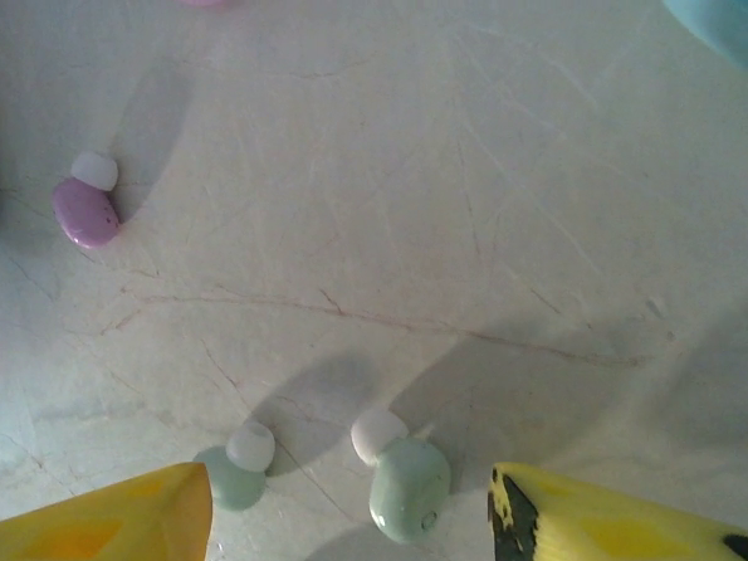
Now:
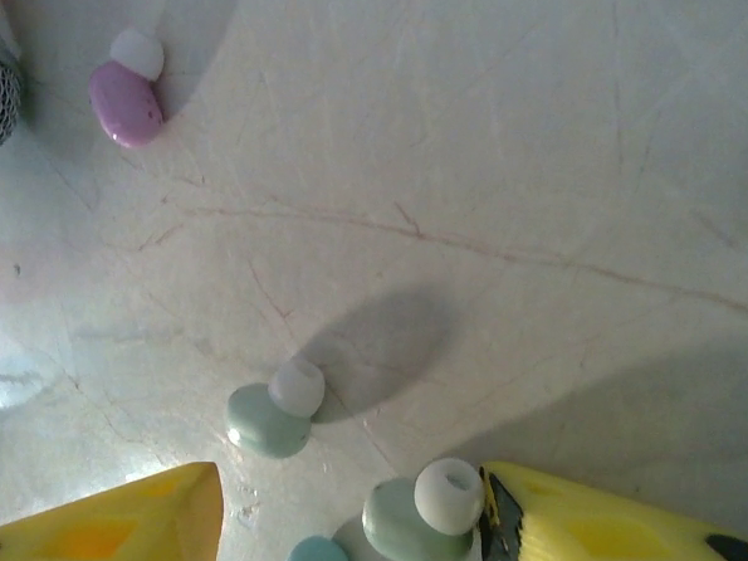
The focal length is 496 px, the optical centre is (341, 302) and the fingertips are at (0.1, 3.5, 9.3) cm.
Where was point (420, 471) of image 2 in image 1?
[360, 507]
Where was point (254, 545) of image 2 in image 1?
out of view
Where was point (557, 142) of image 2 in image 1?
[433, 240]
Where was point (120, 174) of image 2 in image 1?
[79, 268]
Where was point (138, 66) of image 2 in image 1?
[96, 180]
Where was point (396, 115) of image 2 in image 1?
[314, 219]
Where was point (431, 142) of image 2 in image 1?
[342, 241]
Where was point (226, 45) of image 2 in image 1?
[172, 163]
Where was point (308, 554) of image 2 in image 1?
out of view
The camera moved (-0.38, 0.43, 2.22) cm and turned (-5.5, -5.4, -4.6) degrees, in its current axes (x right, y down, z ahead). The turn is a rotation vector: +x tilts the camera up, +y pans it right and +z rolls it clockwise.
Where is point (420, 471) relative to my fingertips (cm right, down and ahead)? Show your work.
In image 1: (360, 507)
Lens distortion: small
Without the rotation = (360, 507) rotated by (5.5, 5.4, 4.6) degrees = (391, 457)
Disparity in x = 391 - 420 = -29 px
Pixels from centre = 391 - 341 = 50 px
Depth = (focal length · move right - pixels from centre · move ahead) / disparity = (496 · (-0.38) - 50 · 2.22) / (-29) = (-188.48 - 111) / (-29) = -299.48 / (-29) = 10.3 cm
Right of the camera = (x - centre x) · depth / focal length = (420 - 341) · 10.3 / 496 = 1.6 cm
Down from the camera = (y - centre y) · depth / focal length = (471 - 302) · 10.3 / 496 = 3.5 cm
Offset = (right, down, depth) - fingertips = (1.6, 3.5, 10.3) - (0.1, 3.5, 9.3) = (1.5, 0.0, 1.0) cm
Between the fingers? maybe
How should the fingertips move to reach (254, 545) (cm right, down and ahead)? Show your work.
In image 1: out of view, so can't triangulate
Estimated depth ≈ 13.7 cm
Right of the camera = (x - centre x) · depth / focal length = (254 - 341) · 13.7 / 496 = -2.4 cm
Down from the camera = (y - centre y) · depth / focal length = (545 - 302) · 13.7 / 496 = 6.7 cm
Offset = (right, down, depth) - fingertips = (-2.4, 6.7, 13.7) - (0.1, 3.5, 9.3) = (-2.5, 3.2, 4.4) cm
Between the fingers? no
